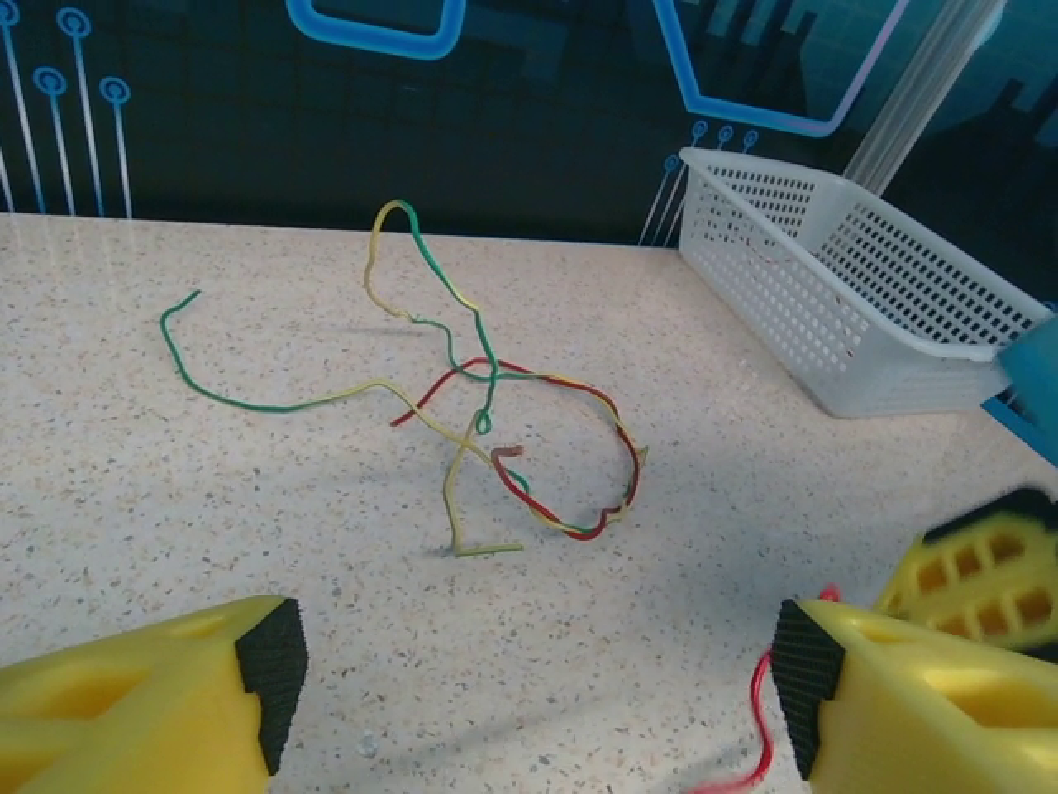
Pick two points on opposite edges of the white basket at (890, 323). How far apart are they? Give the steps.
Real span: about 33.4 cm
Edges: (687, 198), (993, 394)
Span in the image = sqrt((993 - 687)^2 + (394 - 198)^2) = 363 px
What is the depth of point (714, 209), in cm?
62.0
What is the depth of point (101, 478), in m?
0.309
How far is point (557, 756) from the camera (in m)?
0.269
